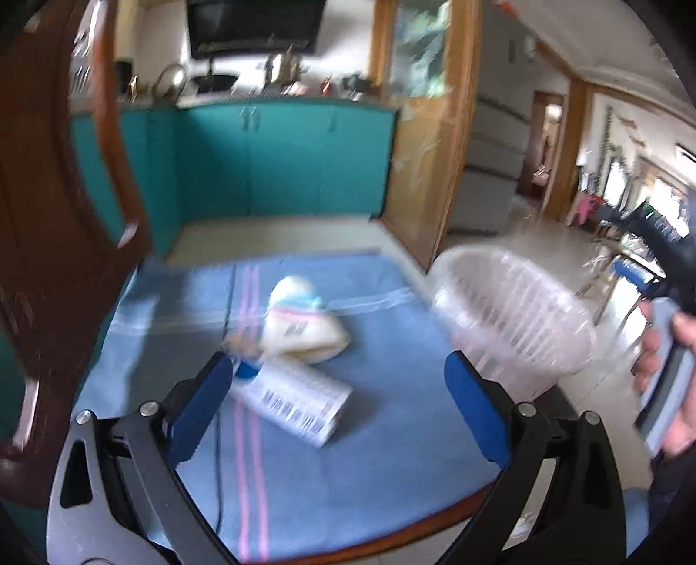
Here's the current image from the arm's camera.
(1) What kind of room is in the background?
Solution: It looks like a home kitchen with teal cabinets and a counter.
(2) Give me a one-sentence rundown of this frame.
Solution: A gripper with blue pads is over a table with a blue striped cloth, a white box and another whitish item on it, with a pale basket beside the table and teal cabinets behind.
(3) Which of the point at <302, 326> and the blue striped cloth at <339, 470> is the camera farther from?
Solution: The point at <302, 326>
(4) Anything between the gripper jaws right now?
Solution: No, nothing is gripped
(5) Depth of the spot at pixel <346, 335> from the viewer? Report lengths in millimeters.
Solution: About 308mm
(6) Is it the spot at pixel <527, 271> or the spot at pixel <477, 330> that's closer to the camera?
Solution: The spot at pixel <477, 330>
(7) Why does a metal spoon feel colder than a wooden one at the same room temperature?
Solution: Metal conducts heat away from your hand faster than wood does.
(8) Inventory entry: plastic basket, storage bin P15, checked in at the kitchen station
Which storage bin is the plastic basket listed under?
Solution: The plastic basket is listed under bin P15.
(9) Estimate the camera's range to the white carton at <300, 402>. Report lengths in millimeters.
Solution: About 201mm
